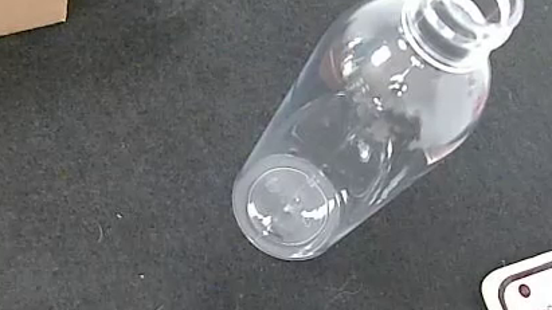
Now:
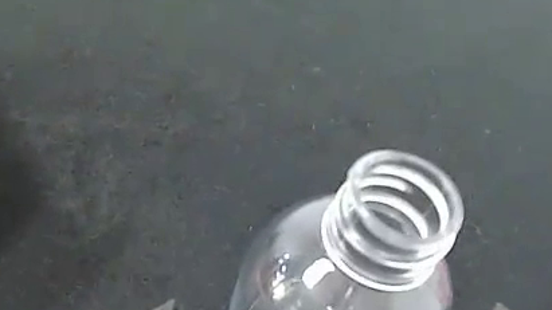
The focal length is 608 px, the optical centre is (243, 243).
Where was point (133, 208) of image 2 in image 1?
[205, 0]
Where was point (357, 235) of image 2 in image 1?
[435, 15]
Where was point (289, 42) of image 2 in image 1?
out of view
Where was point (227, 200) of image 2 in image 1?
[292, 13]
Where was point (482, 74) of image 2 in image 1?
out of view
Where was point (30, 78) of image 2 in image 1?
out of view
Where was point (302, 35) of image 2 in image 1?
out of view
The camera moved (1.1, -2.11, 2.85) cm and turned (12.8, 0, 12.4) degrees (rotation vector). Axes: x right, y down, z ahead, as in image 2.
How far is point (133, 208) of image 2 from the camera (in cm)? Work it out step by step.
In image 1: (205, 0)
Lens distortion: small
Without the rotation = (205, 0) rotated by (-12.8, 0, -12.4) degrees = (173, 159)
Disparity in y = 159 - 208 = -49 px
Pixels from centre = 159 - 243 = -84 px
Depth = (focal length * move down - pixels from centre * move ahead) / disparity = (608 * (-2.11) - (-84) * 2.85) / (-49) = (-1282.88 - (-239.4)) / (-49) = -1043.48 / (-49) = 21.3 cm
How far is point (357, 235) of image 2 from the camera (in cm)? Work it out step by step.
In image 1: (435, 15)
Lens distortion: small
Without the rotation = (435, 15) rotated by (-12.8, 0, -12.4) degrees = (387, 126)
Disparity in y = 126 - 235 = -109 px
Pixels from centre = 126 - 243 = -117 px
Depth = (focal length * move down - pixels from centre * move ahead) / disparity = (608 * (-2.11) - (-117) * 2.85) / (-109) = (-1282.88 - (-333.45)) / (-109) = -949.43 / (-109) = 8.7 cm
